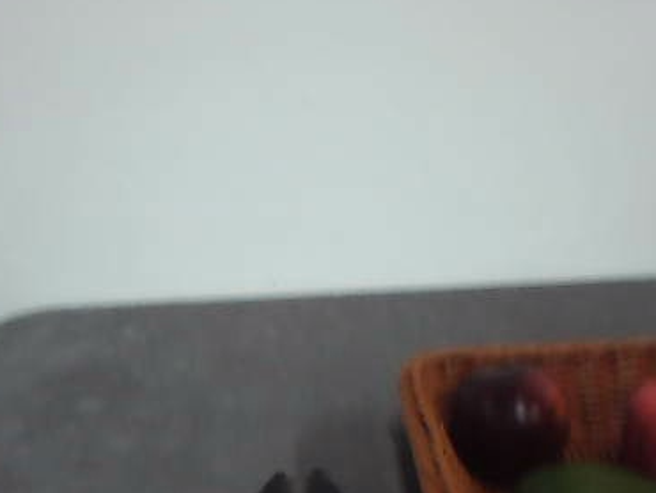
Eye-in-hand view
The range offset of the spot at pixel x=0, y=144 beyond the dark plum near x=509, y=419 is 294 millimetres.
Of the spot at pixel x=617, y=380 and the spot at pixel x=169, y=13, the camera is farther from the spot at pixel x=169, y=13.
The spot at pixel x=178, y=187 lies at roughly 721 millimetres from the camera.
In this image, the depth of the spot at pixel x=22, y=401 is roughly 570 millimetres.
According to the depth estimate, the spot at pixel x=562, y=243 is 768 millimetres from the camera.
